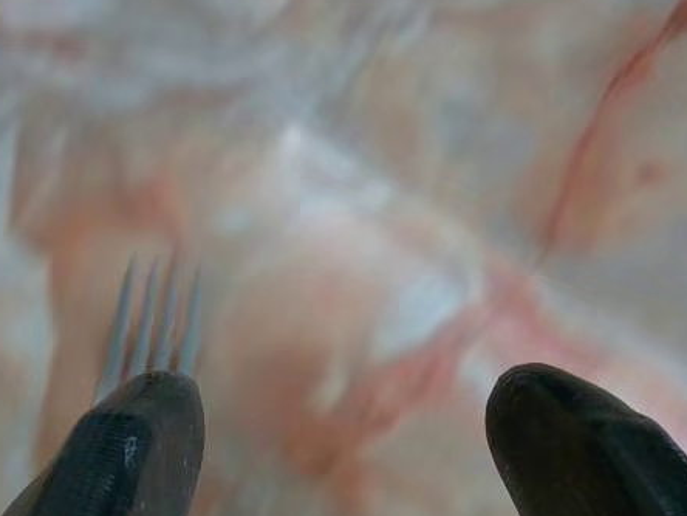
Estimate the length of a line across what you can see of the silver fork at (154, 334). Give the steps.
Actual size ~ 2.6 cm
Opposite edges: (113, 324), (199, 345)
Size in the image = sqrt((199 - 113)**2 + (345 - 324)**2) = 89 px
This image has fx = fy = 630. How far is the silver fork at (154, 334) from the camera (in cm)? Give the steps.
Depth = focal length * actual size / size in the image = 630 * 2.6 / 89 = 18.4 cm
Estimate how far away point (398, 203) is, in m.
0.21
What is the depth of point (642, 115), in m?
0.25
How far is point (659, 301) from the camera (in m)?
0.20
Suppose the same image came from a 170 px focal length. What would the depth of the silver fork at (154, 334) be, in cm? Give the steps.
Depth = focal length * actual size / size in the image = 170 * 2.6 / 89 = 5.0 cm
